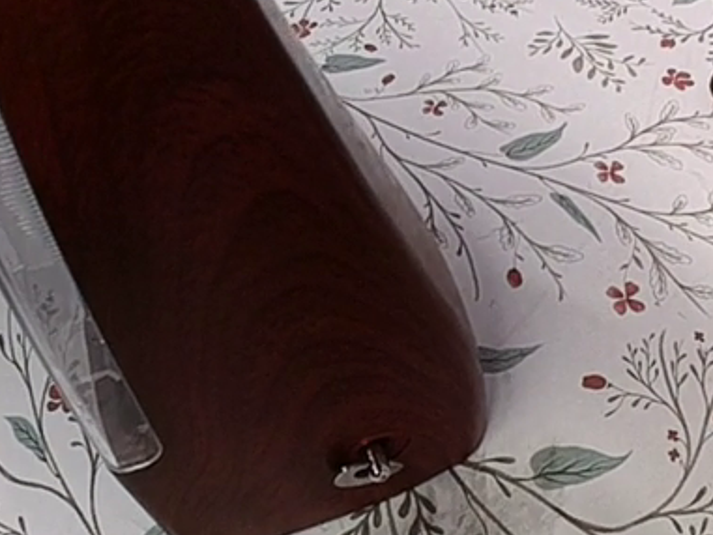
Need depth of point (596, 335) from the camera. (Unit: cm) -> 21.1 centimetres.
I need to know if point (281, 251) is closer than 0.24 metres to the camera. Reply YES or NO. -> YES.
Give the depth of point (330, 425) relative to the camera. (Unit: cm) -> 15.2 centimetres.
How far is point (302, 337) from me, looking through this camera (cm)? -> 13.2 centimetres.
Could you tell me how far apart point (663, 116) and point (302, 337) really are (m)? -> 0.220 metres.
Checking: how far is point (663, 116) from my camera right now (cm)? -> 26.7 centimetres.
